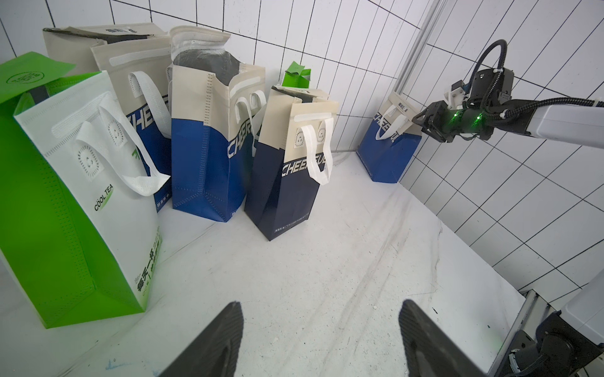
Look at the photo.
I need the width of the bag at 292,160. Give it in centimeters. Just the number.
14.9
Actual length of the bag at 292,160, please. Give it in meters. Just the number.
0.278
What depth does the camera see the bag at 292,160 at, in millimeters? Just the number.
366
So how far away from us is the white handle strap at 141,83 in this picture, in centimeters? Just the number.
31.8
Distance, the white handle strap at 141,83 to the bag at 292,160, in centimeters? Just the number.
25.1
